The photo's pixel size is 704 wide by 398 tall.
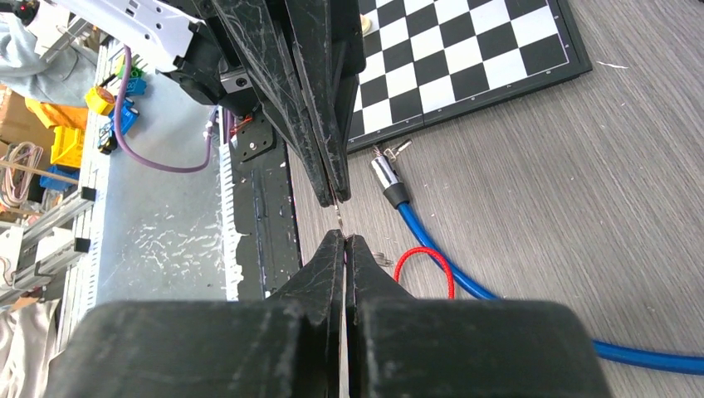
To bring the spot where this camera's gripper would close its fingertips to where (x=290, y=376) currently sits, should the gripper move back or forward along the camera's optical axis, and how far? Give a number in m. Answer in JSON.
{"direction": "back", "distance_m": 0.113}

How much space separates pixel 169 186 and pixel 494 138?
1.768 feet

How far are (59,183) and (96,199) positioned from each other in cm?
216.5

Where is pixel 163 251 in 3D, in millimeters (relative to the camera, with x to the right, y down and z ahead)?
(-313, 85, 587)

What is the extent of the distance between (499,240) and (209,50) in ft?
1.329

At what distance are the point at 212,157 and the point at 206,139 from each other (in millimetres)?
41

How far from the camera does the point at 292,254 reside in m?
0.455

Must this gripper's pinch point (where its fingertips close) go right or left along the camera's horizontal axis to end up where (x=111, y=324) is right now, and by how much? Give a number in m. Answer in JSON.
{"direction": "left", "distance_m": 0.019}

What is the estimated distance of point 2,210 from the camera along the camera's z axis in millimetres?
2096

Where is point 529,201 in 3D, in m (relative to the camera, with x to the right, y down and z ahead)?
(0.163, 0.002, 0.333)

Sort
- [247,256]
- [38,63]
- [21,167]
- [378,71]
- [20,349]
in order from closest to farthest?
[378,71] < [247,256] < [20,349] < [38,63] < [21,167]

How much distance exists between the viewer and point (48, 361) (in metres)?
0.738

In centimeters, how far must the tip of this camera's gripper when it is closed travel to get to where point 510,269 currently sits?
23.4

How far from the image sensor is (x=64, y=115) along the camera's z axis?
1.586 meters

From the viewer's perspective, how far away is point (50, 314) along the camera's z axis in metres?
0.810

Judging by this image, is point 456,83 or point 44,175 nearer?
point 456,83

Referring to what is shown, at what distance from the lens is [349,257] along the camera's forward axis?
0.117 m

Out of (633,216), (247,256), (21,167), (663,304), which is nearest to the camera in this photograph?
(663,304)

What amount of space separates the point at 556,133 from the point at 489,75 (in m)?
0.088

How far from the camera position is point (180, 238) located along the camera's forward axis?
57.3 centimetres

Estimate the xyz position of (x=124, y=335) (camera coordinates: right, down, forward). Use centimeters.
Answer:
(-2.1, 1.2, 3.2)

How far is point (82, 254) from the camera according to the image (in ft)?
2.306

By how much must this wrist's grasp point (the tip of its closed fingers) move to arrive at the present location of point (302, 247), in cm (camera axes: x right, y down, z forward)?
(-6.1, 4.3, 30.1)

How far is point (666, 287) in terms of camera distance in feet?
0.883

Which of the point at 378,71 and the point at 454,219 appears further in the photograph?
the point at 378,71

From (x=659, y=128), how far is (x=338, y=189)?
0.308 meters

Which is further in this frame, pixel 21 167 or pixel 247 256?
pixel 21 167
